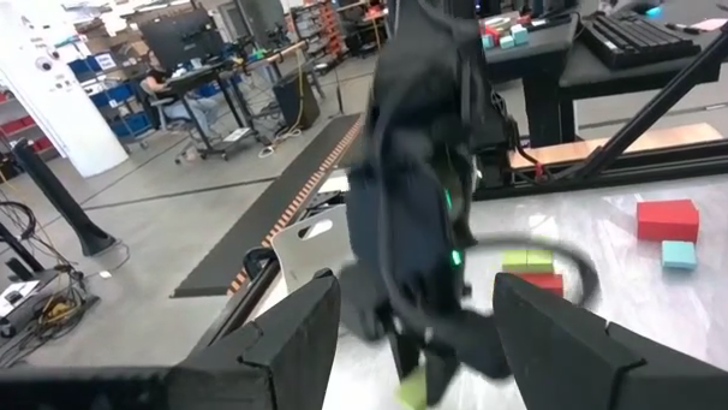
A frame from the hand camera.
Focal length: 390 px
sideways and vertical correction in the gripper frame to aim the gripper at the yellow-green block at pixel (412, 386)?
0.6 inches to the right and 7.7 inches down
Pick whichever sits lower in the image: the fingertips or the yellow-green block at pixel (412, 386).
the yellow-green block at pixel (412, 386)
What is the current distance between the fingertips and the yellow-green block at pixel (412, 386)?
10.3 inches
